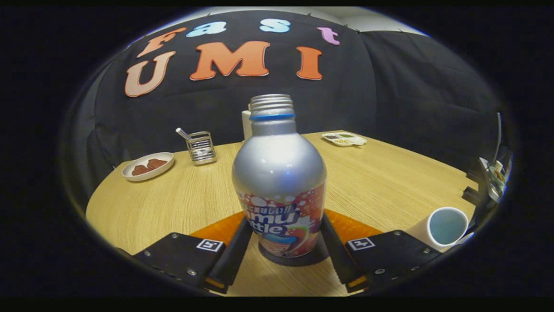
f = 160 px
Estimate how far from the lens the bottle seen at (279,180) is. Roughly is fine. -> 0.08 meters
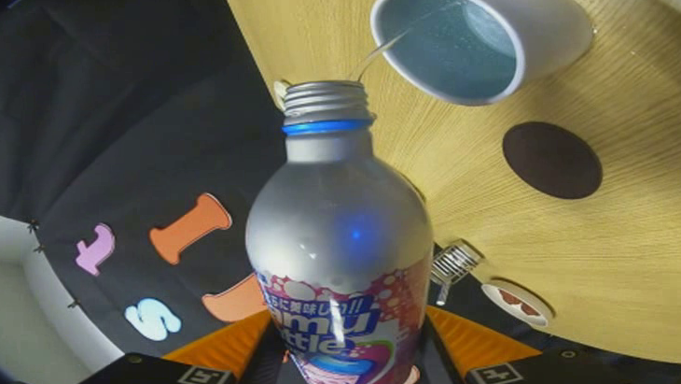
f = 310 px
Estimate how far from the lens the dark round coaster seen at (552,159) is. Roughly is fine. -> 0.24 meters
